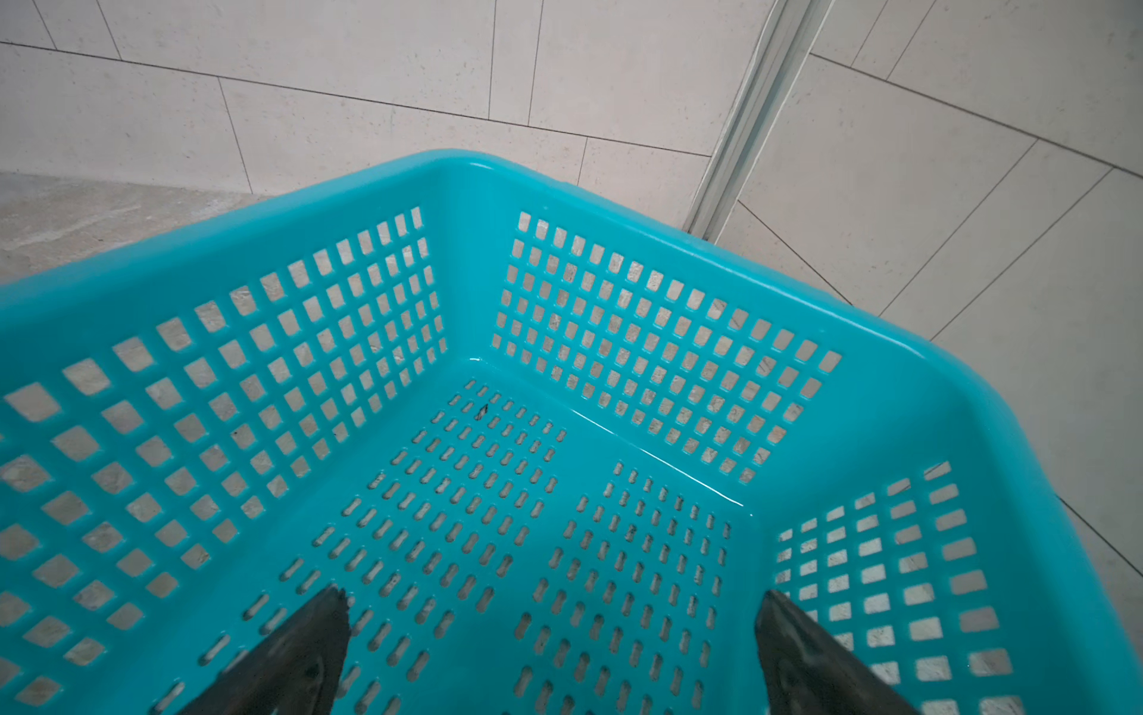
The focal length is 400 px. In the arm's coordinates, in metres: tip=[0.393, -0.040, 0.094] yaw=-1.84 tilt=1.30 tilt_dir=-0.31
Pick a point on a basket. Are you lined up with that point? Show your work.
Basket: pixel (426, 385)
Where the gripper would land if it went straight down: (512, 694)
Error right in the picture ≈ -0.062 m
Error up in the picture ≈ 0.139 m
Picture right, in the arm's axes = (cos(yaw), sin(yaw)) = (cos(-1.84), sin(-1.84)) = (-0.266, -0.964)
Picture up, in the arm's axes = (-sin(yaw), cos(yaw)) = (0.964, -0.266)
Move = error right * picture right + error up * picture up = -0.062 * (-0.266, -0.964) + 0.139 * (0.964, -0.266) = (0.150, 0.023) m
Goal = tip + move = (0.393, -0.040) + (0.150, 0.023) = (0.543, -0.017) m
Length of the move = sqrt(0.150^2 + 0.023^2) = 0.152 m
Lined up (within 0.02 m)? 0.152 >= 0.02, so no
